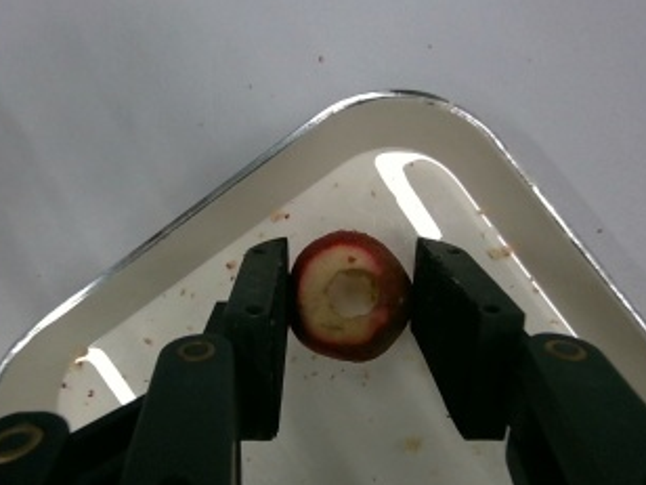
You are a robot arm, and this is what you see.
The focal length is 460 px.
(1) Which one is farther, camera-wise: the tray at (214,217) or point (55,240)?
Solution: point (55,240)
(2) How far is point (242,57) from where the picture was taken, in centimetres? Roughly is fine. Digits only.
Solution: 13
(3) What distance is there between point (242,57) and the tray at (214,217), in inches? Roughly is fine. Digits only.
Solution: 2
